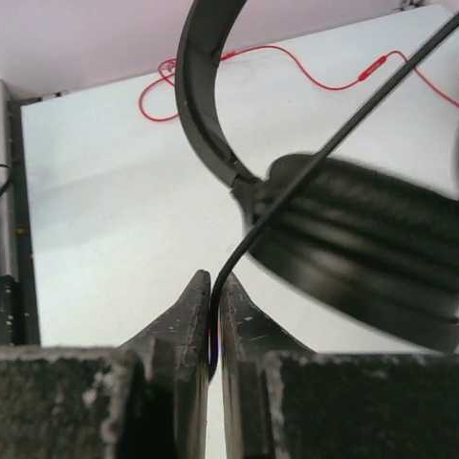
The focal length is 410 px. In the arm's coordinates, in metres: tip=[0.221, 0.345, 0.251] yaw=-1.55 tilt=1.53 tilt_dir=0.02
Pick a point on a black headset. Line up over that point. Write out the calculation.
Black headset: at (384, 248)
Spot straight below the gripper: (239, 424)
Error right in the image ≈ 0.049 m
Error up in the image ≈ -0.015 m (measured in the arm's xy plane; from this camera angle, the point appears above the landing spot)
Image right, in the arm's axes = (cos(yaw), sin(yaw)) = (cos(-1.55), sin(-1.55)) = (0.021, -1.000)
Image up, in the arm's axes = (-sin(yaw), cos(yaw)) = (1.000, 0.021)
Move = error right * image right + error up * image up = 0.049 * (0.021, -1.000) + (-0.015) * (1.000, 0.021) = (-0.014, -0.049) m
Target = tip + move = (0.221, 0.345) + (-0.014, -0.049) = (0.207, 0.296) m
Length of the move = sqrt((-0.014)^2 + (-0.049)^2) = 0.051 m
Lined up already (within 0.02 m)? 0.051 >= 0.02, so no
